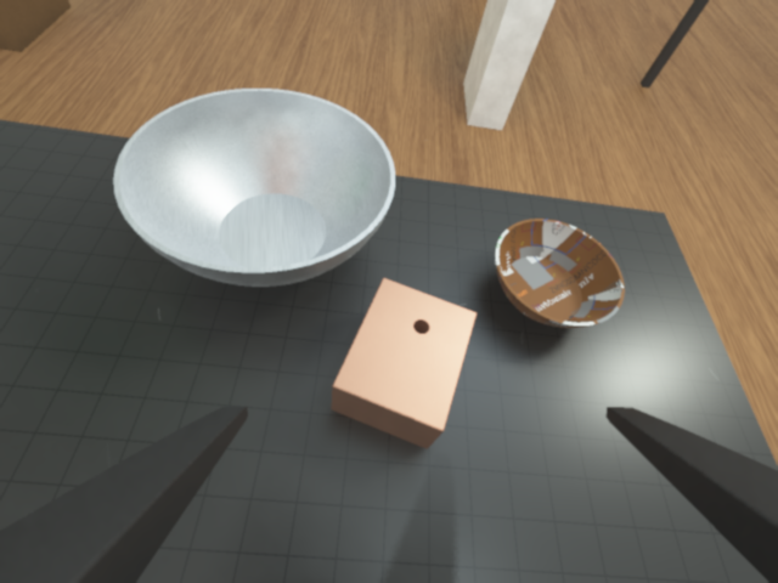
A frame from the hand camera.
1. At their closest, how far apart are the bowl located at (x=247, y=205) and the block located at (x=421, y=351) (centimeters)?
2.0
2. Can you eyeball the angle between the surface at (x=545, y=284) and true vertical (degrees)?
90
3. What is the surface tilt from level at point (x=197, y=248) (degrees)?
46
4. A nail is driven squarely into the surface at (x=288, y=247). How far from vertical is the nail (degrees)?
0
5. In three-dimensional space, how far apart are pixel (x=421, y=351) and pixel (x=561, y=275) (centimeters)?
13.6
